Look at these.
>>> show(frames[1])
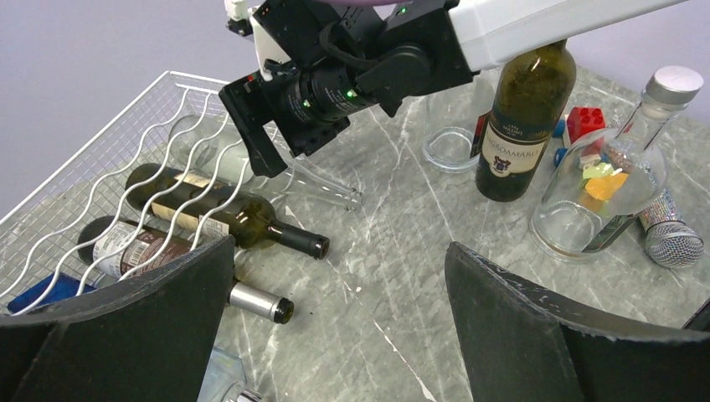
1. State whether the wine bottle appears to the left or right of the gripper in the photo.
Right.
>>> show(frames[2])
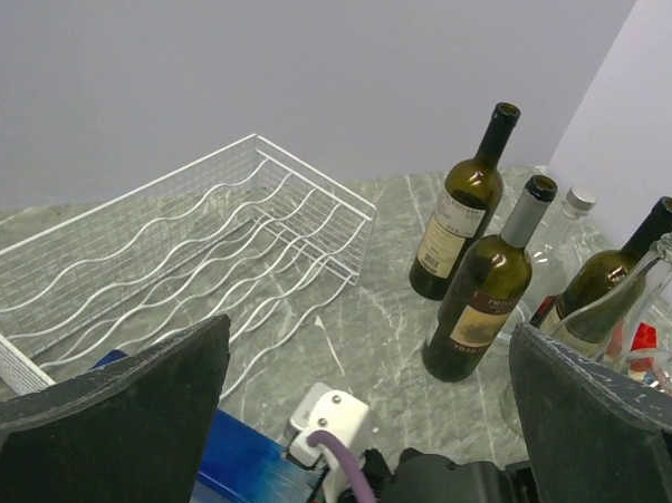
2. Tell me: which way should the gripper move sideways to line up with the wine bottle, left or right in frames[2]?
Right.
